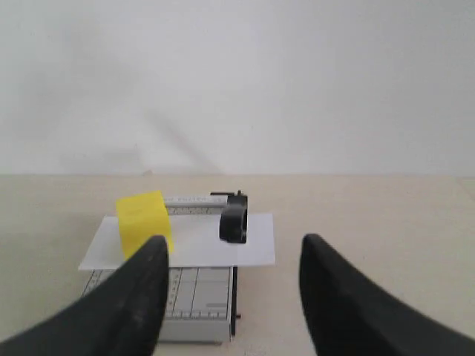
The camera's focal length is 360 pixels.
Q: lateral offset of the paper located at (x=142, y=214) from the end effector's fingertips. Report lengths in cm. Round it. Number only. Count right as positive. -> -11
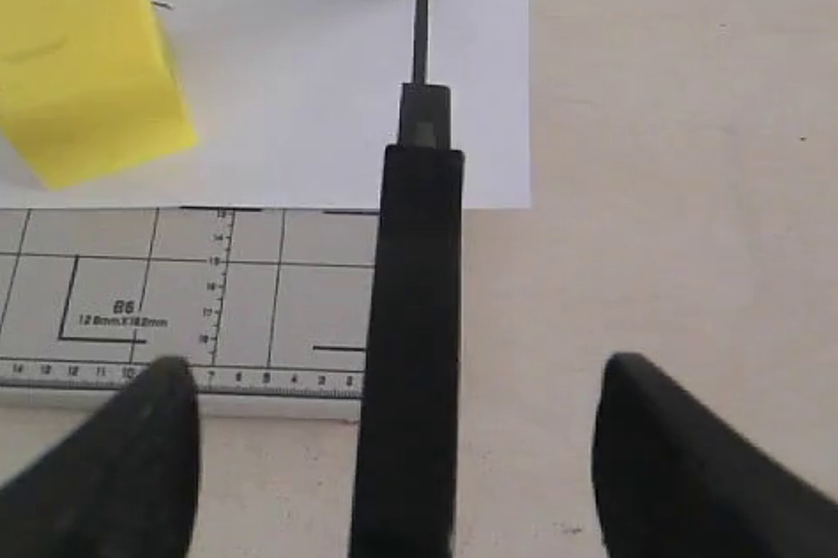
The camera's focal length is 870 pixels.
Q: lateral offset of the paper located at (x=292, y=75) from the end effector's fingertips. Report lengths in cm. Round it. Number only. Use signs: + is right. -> -4
